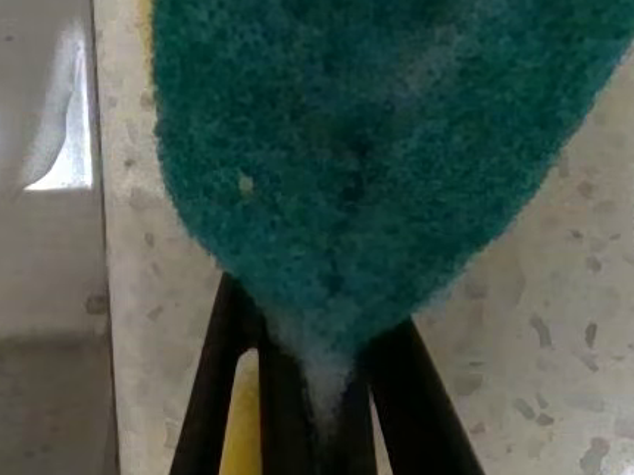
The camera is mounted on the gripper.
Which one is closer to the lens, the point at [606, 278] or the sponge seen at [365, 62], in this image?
the sponge seen at [365, 62]
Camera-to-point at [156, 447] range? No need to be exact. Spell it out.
one hundred twenty-seven millimetres
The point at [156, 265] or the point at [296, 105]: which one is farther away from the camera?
the point at [156, 265]
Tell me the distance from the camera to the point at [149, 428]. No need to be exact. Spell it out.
one hundred twenty-seven millimetres
